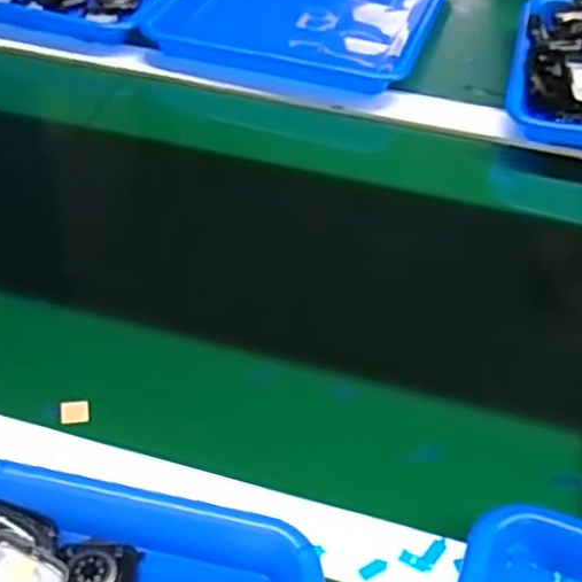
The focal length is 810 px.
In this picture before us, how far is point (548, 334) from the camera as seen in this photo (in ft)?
3.518

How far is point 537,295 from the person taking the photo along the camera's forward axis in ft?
3.495

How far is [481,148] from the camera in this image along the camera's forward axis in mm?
724

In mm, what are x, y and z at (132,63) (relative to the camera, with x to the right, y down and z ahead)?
(-141, -200, 742)

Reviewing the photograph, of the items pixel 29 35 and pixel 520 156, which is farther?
pixel 29 35

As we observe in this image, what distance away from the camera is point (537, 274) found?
3.477ft

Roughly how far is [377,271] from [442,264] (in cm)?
8.4

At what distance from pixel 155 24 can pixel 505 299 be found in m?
0.556

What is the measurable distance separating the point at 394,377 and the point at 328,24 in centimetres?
46.3

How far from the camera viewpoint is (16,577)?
0.353m

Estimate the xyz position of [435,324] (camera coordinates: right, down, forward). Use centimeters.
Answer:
(18.5, 4.5, 105.9)

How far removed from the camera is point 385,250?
1.069 meters

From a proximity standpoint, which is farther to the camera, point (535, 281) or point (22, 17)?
point (535, 281)

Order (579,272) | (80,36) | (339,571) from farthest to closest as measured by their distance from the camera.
(579,272), (80,36), (339,571)

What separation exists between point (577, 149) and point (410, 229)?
389 millimetres

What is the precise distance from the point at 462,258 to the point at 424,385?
16.9cm

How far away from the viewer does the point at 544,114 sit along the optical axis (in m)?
0.687

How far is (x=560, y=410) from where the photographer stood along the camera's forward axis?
1.072 m

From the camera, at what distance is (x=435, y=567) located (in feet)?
1.320

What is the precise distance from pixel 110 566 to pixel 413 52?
1.743ft

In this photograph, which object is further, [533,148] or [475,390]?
[475,390]

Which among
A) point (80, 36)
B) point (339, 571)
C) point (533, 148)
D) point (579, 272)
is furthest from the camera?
point (579, 272)

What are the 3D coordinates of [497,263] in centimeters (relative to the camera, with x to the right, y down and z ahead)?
(25.8, -3.2, 104.6)
